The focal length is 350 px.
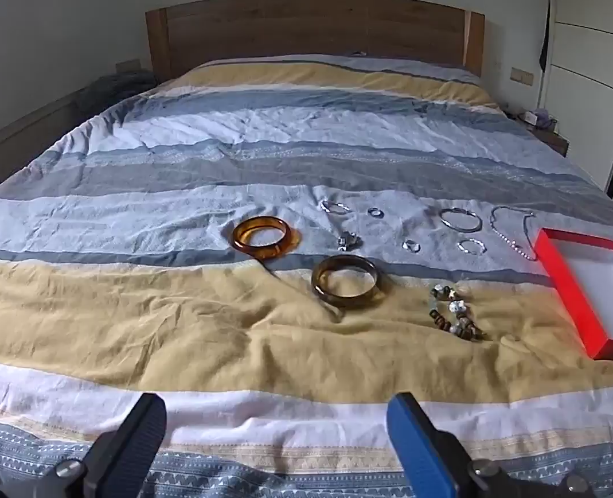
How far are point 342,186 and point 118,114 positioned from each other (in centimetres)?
101.0

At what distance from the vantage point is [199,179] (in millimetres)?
596

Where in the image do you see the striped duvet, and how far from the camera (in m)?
(109,317), 0.324 m

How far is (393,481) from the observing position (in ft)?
0.643

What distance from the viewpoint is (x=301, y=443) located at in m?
0.221

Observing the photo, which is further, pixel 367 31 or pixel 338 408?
pixel 367 31

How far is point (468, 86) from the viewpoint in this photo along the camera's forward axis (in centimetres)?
141.1

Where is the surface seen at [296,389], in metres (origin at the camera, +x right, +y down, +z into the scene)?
(-0.007, 0.113, 0.269)

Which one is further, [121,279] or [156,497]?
[121,279]

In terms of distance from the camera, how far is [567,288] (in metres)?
0.350

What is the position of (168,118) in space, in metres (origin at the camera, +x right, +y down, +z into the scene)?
(-0.426, -0.432, 1.017)

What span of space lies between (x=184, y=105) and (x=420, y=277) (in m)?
1.106

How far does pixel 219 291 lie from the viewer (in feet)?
1.182

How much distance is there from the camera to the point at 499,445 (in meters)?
0.212

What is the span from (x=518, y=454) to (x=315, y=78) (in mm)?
1478

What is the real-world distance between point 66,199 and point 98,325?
0.383 metres

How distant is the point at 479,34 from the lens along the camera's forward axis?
1540 millimetres

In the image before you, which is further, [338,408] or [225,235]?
[225,235]
